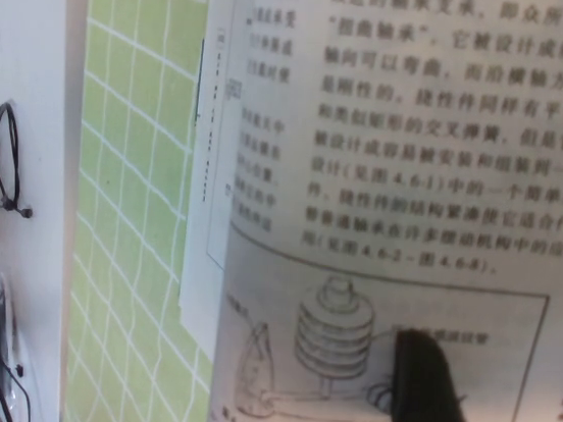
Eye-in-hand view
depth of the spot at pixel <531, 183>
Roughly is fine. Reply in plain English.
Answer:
The depth of the spot at pixel <531, 183> is 12 cm.
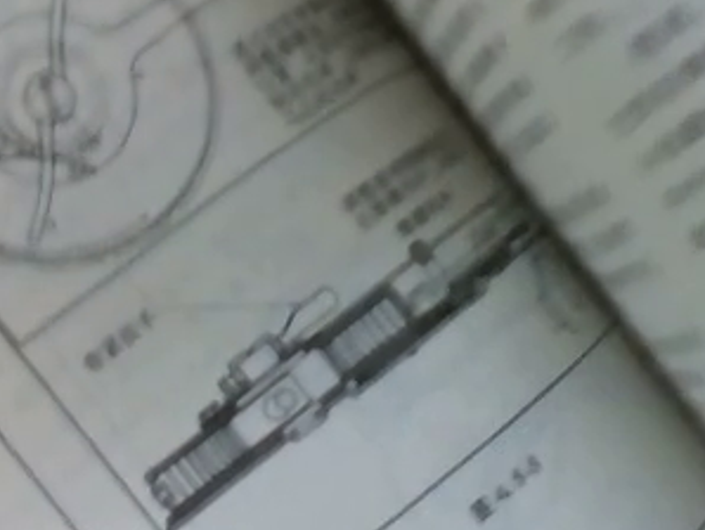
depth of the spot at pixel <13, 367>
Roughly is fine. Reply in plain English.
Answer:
The depth of the spot at pixel <13, 367> is 18 cm.
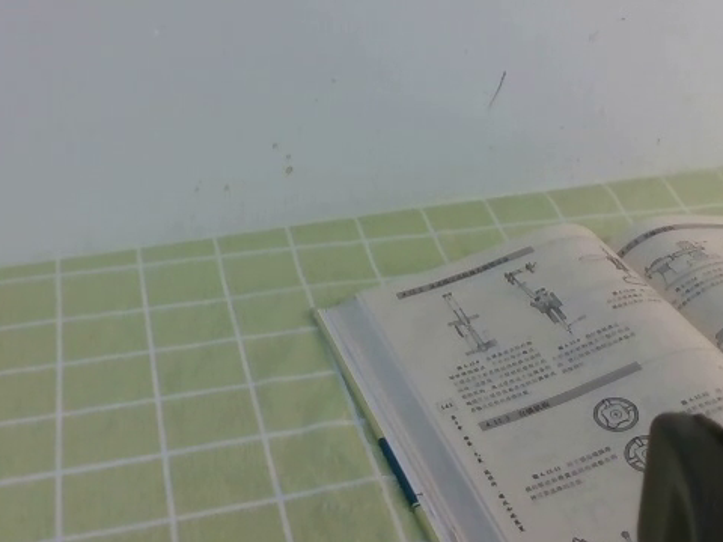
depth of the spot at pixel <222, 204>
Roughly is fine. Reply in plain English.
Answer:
The depth of the spot at pixel <222, 204> is 59 cm.
